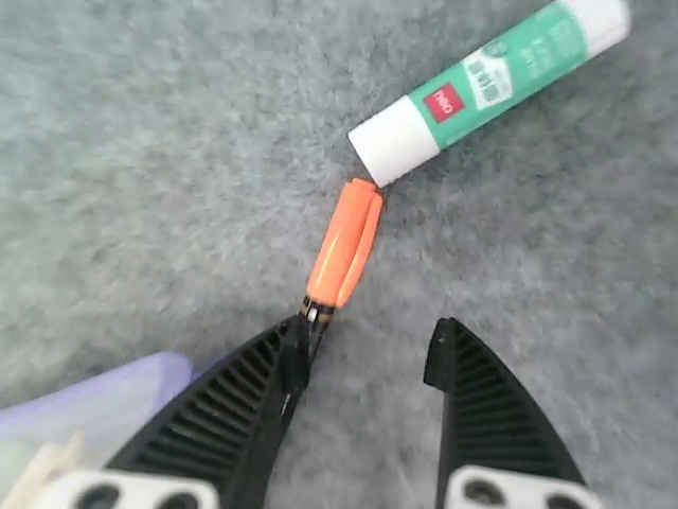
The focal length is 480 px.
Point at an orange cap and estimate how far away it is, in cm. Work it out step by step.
Position in the image: (346, 244)
Endpoints: (325, 304), (369, 182)
Size in pixels = √((369 - 325)² + (304 - 182)²) = 130 px
True size ≈ 4.2 cm
Distance = focal length · true size / size in pixels = 480 · 4.2 / 130 = 15.5 cm
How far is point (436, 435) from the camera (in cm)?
16.7
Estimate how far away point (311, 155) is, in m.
0.163
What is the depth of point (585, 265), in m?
0.155
